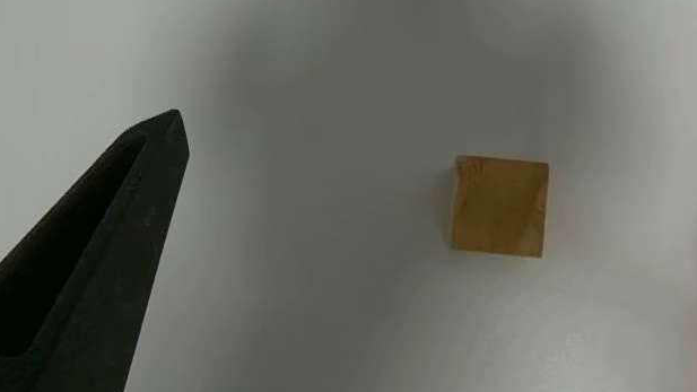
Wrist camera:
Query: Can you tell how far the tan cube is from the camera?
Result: 199 mm
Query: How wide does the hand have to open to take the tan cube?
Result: 26 mm
